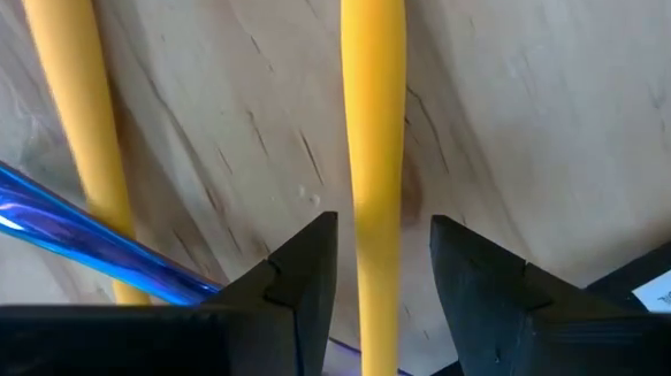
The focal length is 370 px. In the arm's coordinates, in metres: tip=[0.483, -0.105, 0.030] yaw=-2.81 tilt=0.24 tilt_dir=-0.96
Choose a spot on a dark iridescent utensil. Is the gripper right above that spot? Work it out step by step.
Dark iridescent utensil: at (23, 209)
Going straight down, the gripper lands at: (384, 237)
Error right in the image ≈ -0.107 m
Error up in the image ≈ 0.008 m
Image right, in the arm's axes = (cos(yaw), sin(yaw)) = (cos(-2.81), sin(-2.81)) = (-0.946, -0.326)
Image up, in the arm's axes = (-sin(yaw), cos(yaw)) = (0.326, -0.946)
Move = error right × image right + error up × image up = -0.107 × (-0.946, -0.326) + 0.008 × (0.326, -0.946) = (0.104, 0.027) m
Target = tip + move = (0.483, -0.105) + (0.104, 0.027) = (0.587, -0.078) m
Distance to move = √(0.104² + 0.027²) = 0.107 m
Lined up (within 0.02 m)? 0.107 ≥ 0.02, so no
